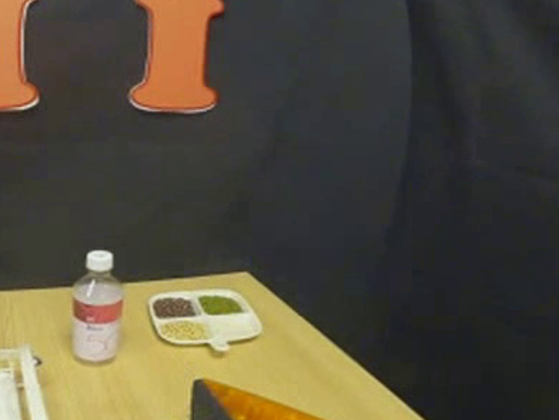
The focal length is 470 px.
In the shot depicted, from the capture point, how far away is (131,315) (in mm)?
692

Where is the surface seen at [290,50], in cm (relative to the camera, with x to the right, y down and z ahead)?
(4.3, -32.5, 82.4)

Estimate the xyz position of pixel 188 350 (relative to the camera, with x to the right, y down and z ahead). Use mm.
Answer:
(-117, 226, 628)

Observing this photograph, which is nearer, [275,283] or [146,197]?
[146,197]

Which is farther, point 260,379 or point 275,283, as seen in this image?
point 275,283

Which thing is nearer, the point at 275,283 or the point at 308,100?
the point at 308,100

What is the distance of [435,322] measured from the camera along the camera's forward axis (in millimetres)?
1027

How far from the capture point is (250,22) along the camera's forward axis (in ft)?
2.51

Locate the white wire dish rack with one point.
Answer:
(4, 402)

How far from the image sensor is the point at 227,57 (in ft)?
2.52

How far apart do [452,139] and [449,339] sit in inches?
18.88

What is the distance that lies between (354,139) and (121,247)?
0.53m

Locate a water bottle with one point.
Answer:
(97, 307)

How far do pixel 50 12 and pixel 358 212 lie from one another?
749mm

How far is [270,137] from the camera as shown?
2.837 feet

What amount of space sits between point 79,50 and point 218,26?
0.24 metres

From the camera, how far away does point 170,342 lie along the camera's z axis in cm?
62.1

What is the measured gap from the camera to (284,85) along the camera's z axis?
33.14 inches

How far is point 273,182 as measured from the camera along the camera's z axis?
0.90 m
